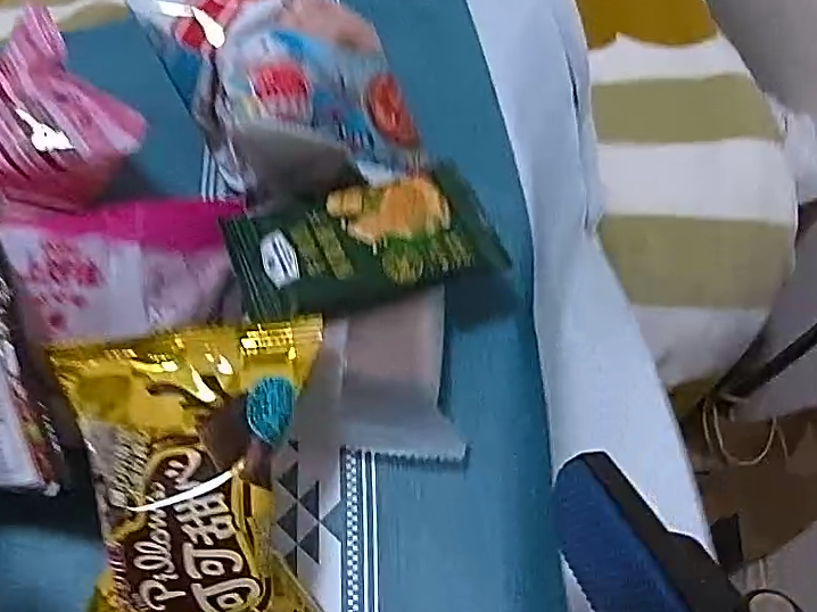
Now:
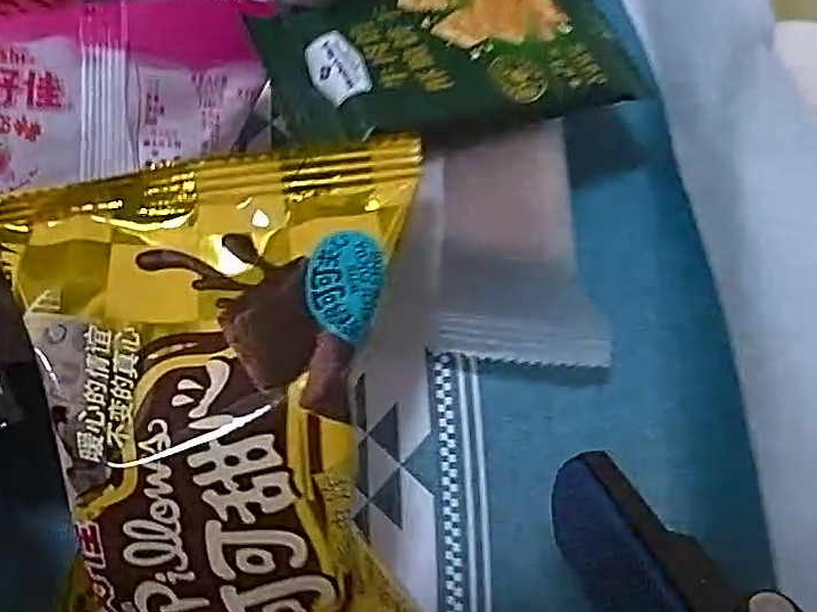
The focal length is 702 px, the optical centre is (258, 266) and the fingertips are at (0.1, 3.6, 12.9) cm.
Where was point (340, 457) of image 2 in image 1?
[263, 508]
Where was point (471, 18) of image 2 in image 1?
[376, 219]
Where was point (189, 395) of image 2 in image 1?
[176, 470]
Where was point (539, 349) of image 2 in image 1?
[418, 448]
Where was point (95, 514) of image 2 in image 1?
[119, 538]
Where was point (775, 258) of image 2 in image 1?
[581, 394]
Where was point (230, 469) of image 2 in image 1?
[198, 512]
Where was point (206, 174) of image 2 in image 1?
[189, 336]
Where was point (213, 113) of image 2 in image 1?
[199, 285]
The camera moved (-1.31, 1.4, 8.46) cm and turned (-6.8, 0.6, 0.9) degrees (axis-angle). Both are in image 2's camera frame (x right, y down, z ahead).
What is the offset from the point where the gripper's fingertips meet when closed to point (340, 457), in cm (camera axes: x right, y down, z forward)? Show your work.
In image 1: (263, 508)
Lens distortion: small
With the camera's turn undone = (263, 508) rotated by (6.8, -0.6, -0.9) degrees = (259, 418)
Parallax in x = 259 - 340 = -81 px
Pixels from centre = 259 - 258 = 1 px
Depth = (focal length · move right - pixels from centre · move ahead) / parallax = (702 · (-1.31) - 1 · 8.46) / (-81) = (-919.62 - 8.46) / (-81) = -928.08 / (-81) = 11.5 cm
Right of the camera = (x - centre x) · depth / focal length = (340 - 258) · 11.5 / 702 = 1.3 cm
Down from the camera = (y - centre y) · depth / focal length = (457 - 266) · 11.5 / 702 = 3.1 cm
Offset = (right, down, depth) - fingertips = (1.3, 3.1, 11.5) - (0.1, 3.6, 12.9) = (1.2, -0.5, -1.4) cm
Between the fingers? yes
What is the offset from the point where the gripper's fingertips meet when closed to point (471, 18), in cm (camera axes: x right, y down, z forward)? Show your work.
In image 1: (376, 219)
Lens distortion: too large to triangulate
Estimated depth ≈ 15.7 cm
Right of the camera ≈ 5.2 cm
Down from the camera ≈ -6.0 cm
Offset = (right, down, depth) - fingertips = (5.2, -6.0, 15.7) - (0.1, 3.6, 12.9) = (5.1, -9.6, 2.8) cm
Between the fingers? no
